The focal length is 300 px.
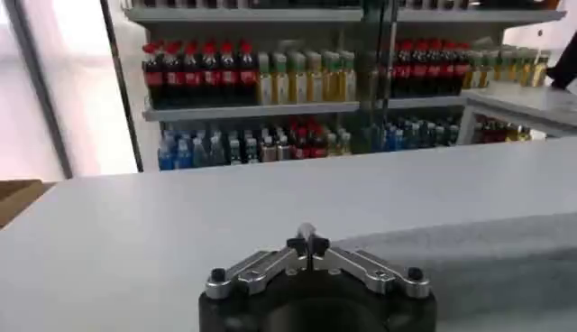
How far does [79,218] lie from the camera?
35.5 centimetres

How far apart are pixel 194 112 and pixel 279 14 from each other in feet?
1.618

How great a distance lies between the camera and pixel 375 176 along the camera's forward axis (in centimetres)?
45.8

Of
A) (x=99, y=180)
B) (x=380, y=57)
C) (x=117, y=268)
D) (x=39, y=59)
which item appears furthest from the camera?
(x=39, y=59)

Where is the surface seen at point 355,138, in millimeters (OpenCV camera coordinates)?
(308, -144, 1382)

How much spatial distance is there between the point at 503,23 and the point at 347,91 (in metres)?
1.110

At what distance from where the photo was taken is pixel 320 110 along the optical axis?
1.275 m

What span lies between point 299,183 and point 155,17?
968mm

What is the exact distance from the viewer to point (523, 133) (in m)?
1.510

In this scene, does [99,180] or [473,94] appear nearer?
[99,180]

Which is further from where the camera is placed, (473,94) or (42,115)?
(42,115)

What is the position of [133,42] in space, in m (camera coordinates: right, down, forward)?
(-0.588, -0.479, 1.115)

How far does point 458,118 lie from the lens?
1.541 metres

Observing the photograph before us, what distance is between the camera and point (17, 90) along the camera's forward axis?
5.270 ft

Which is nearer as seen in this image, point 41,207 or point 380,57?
point 41,207

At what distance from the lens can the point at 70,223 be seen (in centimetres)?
34.5

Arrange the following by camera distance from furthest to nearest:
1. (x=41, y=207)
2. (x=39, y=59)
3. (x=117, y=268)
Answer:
(x=39, y=59) > (x=41, y=207) > (x=117, y=268)

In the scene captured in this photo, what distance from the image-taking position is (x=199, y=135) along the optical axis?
1286 millimetres

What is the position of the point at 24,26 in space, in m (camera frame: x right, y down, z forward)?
(-1.321, -0.713, 1.480)

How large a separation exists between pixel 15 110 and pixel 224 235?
1994 mm

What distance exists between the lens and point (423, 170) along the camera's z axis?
479mm

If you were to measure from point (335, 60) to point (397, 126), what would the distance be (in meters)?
0.484

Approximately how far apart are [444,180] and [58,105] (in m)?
1.995
